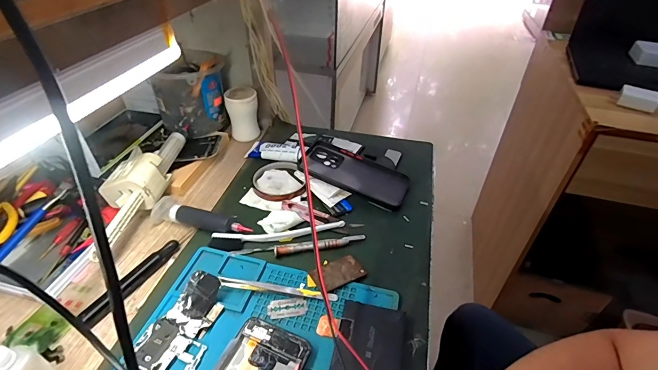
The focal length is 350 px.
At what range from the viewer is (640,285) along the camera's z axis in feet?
3.759

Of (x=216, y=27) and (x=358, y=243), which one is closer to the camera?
(x=358, y=243)

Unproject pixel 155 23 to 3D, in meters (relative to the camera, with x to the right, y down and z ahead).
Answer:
(-0.163, -0.151, 0.332)

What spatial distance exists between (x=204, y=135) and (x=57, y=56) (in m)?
0.344

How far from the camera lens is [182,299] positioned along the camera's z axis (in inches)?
14.80

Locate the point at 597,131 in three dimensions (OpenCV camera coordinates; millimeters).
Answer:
(479, -95, 632)

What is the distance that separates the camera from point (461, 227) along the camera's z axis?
1493mm

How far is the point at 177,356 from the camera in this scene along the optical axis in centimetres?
33.5

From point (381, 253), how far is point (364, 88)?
6.652 feet

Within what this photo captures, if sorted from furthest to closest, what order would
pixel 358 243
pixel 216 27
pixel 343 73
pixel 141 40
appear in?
pixel 343 73
pixel 216 27
pixel 358 243
pixel 141 40

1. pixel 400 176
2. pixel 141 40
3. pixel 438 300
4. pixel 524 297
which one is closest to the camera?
pixel 141 40

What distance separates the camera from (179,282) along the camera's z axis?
400 millimetres

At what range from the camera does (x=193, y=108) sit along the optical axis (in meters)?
0.580

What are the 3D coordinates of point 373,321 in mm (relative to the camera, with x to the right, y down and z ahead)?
(46, 140, 363)

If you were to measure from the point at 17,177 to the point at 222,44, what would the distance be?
0.359 metres

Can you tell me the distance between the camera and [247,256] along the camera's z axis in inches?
16.83

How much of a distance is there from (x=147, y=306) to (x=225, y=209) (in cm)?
16.2

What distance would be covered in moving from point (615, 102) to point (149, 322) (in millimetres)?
861

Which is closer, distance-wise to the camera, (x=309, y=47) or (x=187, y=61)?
(x=187, y=61)

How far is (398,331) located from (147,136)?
51.8 centimetres

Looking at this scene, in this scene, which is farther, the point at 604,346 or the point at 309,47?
the point at 309,47

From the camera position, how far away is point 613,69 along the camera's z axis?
32.15 inches

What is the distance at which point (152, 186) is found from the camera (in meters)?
0.459
